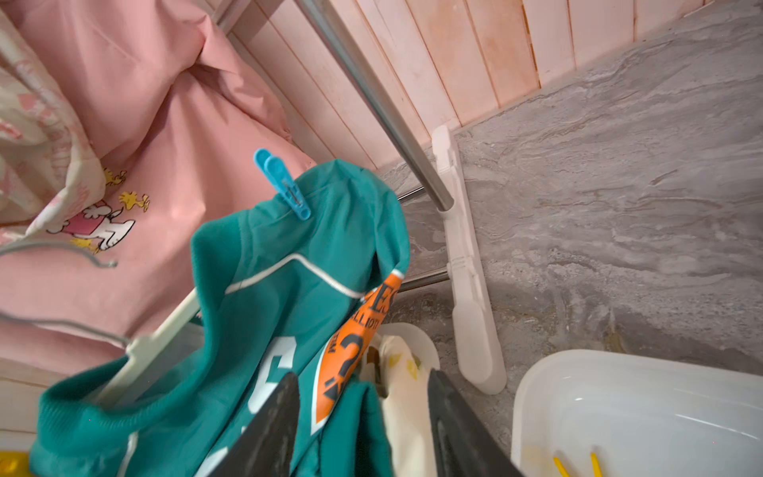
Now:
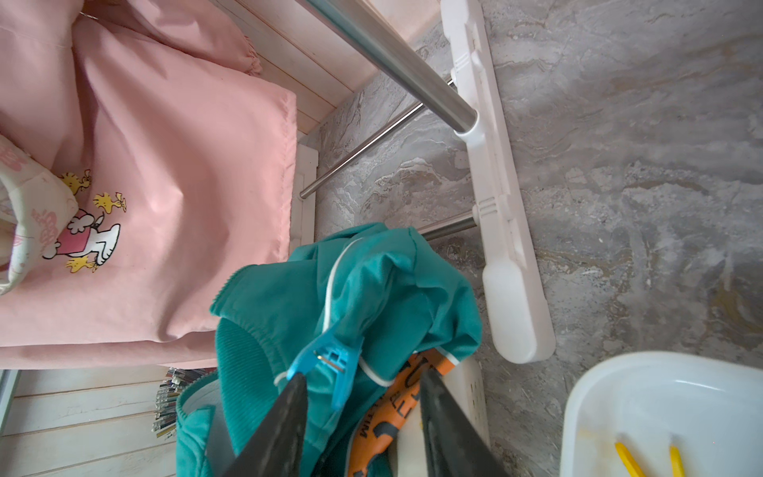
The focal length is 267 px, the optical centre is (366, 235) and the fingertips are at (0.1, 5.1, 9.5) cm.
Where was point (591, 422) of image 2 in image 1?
[533, 435]
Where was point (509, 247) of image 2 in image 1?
[473, 293]
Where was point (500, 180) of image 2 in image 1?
[468, 247]
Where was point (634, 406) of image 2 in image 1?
[565, 424]
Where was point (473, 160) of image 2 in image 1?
[448, 231]
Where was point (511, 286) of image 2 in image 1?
[474, 320]
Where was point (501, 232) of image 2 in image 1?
[467, 282]
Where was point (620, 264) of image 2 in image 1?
[549, 315]
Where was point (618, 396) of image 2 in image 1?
[553, 415]
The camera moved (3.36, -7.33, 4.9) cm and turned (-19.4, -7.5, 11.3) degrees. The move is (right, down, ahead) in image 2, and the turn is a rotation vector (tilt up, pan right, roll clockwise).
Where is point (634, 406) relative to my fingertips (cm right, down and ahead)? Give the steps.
Same point in image 1: (565, 424)
Lens distortion: small
With the camera's turn undone = (565, 424) rotated by (19.4, 7.5, -11.3) degrees = (615, 283)
Disparity in y = 283 - 406 = -123 px
Pixels from centre = 283 - 235 = 48 px
Depth = (focal length · move down - pixels from centre · move ahead) / disparity = (267 · (-7.33) - 48 · 4.9) / (-123) = (-1957.11 - 235.2) / (-123) = -2192.31 / (-123) = 17.8 cm
Right of the camera ≈ 18.0 cm
Down from the camera ≈ 10.7 cm
From the fingertips = (right, down, depth) - fingertips = (18.0, 10.7, 17.8) - (0.1, 5.1, 9.5) = (17.9, 5.6, 8.3) cm
Between the fingers? no
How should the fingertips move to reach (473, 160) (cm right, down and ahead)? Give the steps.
Same point in image 1: (448, 231)
Lens distortion: small, but non-square pixels can throw off triangulation
Depth ≈ 25.2 cm
Right of the camera ≈ 10.1 cm
Down from the camera ≈ -6.6 cm
From the fingertips = (right, down, depth) - fingertips = (10.1, -6.6, 25.2) - (0.1, 5.1, 9.5) = (10.0, -11.7, 15.7) cm
Between the fingers? no
